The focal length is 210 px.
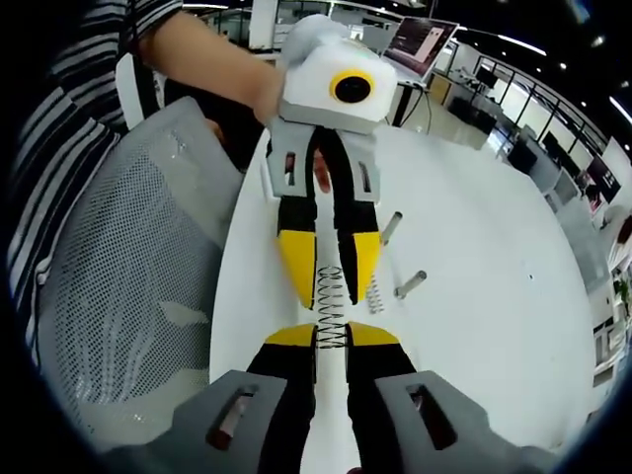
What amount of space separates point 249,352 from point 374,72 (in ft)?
0.85

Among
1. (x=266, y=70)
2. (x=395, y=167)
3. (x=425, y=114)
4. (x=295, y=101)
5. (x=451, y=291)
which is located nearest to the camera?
(x=295, y=101)

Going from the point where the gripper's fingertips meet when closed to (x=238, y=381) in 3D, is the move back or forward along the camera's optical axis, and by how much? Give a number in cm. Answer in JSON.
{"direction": "back", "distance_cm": 7.5}

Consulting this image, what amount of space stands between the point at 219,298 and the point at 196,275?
0.05m

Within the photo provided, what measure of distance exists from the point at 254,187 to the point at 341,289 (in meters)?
0.21

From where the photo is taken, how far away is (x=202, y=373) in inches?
6.88

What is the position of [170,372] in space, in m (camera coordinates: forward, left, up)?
(0.137, 0.163, -0.147)

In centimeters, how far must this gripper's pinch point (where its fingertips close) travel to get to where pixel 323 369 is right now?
9.5

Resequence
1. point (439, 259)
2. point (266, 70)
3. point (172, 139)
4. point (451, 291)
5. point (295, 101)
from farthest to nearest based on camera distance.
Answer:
point (439, 259)
point (451, 291)
point (172, 139)
point (266, 70)
point (295, 101)

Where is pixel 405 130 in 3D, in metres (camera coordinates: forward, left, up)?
(0.538, -0.241, 0.308)

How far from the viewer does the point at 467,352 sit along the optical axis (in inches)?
7.78

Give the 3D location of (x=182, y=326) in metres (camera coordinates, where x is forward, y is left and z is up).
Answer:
(0.179, 0.161, -0.104)

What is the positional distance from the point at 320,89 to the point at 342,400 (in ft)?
0.87

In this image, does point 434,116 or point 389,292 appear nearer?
point 389,292

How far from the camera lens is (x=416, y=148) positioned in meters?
0.48

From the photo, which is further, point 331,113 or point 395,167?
point 395,167

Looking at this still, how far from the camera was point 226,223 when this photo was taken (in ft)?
0.95

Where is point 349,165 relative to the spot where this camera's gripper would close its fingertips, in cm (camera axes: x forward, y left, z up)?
(2.0, -1.4, 11.1)

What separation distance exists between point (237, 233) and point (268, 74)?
0.20m

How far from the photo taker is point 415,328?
217 mm

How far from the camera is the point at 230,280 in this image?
0.23m

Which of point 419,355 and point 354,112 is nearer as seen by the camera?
point 354,112

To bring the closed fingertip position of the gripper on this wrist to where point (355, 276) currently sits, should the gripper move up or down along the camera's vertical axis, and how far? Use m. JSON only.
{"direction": "up", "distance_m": 0.034}

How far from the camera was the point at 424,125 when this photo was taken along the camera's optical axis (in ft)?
8.58

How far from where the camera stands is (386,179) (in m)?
0.37

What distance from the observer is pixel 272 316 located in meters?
0.21

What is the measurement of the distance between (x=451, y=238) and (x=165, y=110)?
0.46 metres
